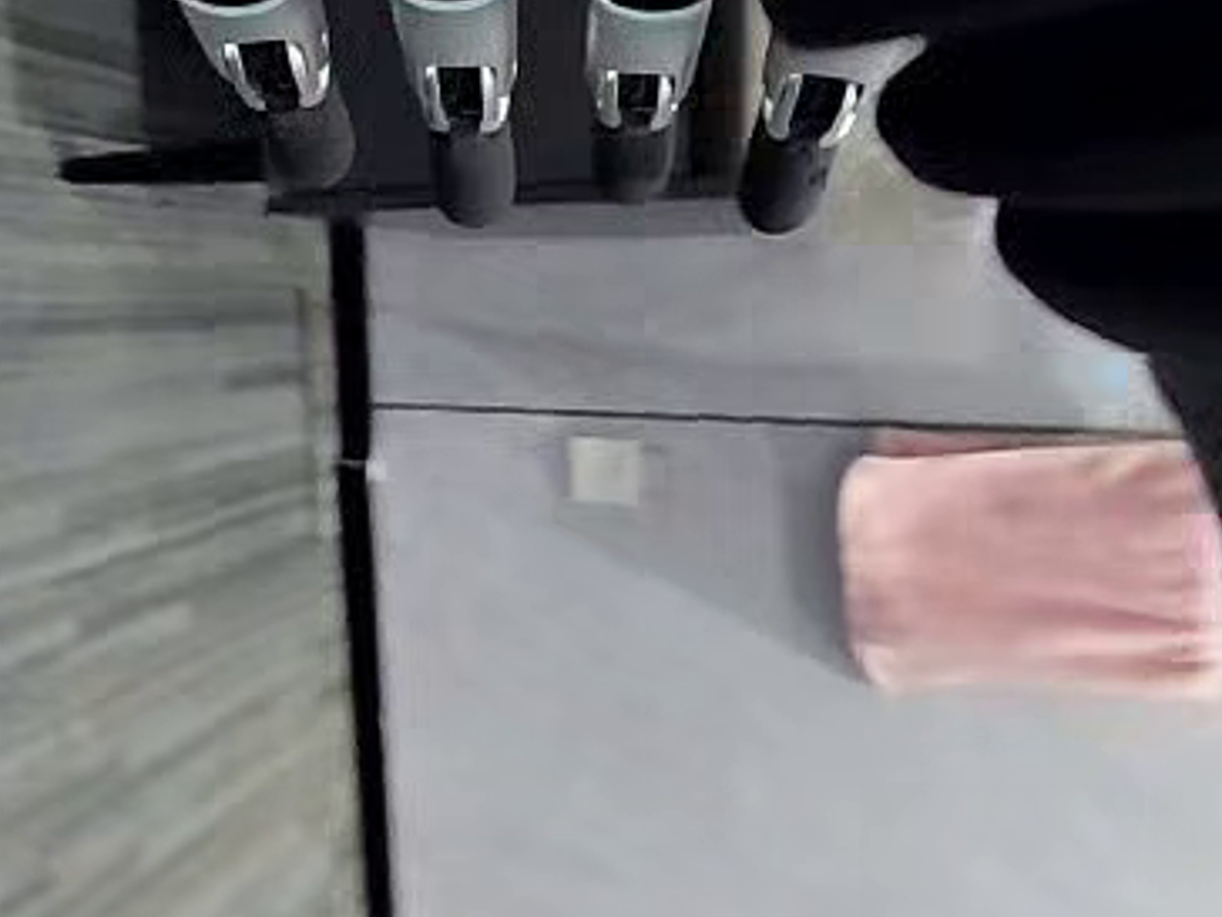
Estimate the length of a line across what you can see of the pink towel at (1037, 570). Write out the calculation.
True size ≈ 24.3 cm
Edge pixels: (1035, 680), (1040, 448)
Size in the image = sqrt((1040 - 1035)^2 + (680 - 448)^2) = 232 px
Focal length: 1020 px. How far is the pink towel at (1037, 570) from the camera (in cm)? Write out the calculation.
Depth = focal length * true size / size in the image = 1020 * 24.3 / 232 = 106.8 cm
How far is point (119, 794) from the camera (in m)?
1.016
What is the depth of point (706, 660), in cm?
117.9
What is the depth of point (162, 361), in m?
1.029
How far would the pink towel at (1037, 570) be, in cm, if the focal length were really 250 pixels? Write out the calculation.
Depth = focal length * true size / size in the image = 250 * 24.3 / 232 = 26.2 cm
